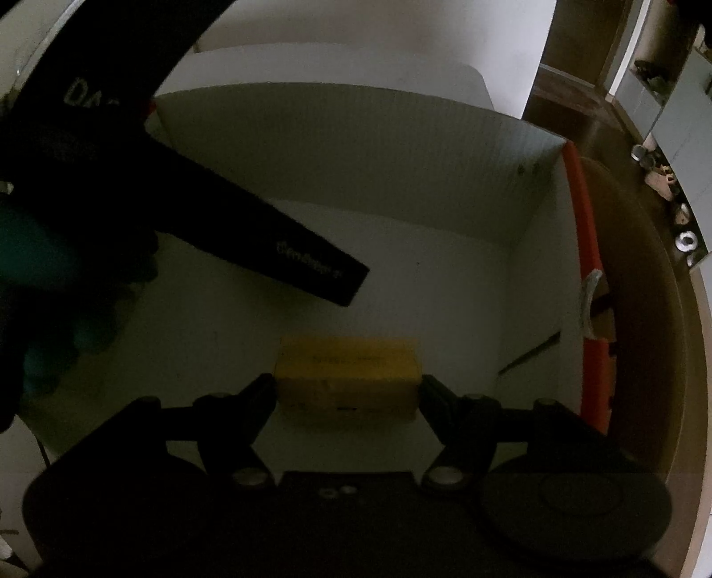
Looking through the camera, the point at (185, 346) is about 221 millimetres away.
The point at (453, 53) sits 836 millimetres from the camera.
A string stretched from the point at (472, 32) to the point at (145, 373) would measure 1197 millimetres.
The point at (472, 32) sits 739 millimetres from the camera.
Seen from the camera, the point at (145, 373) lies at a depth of 213 millimetres.
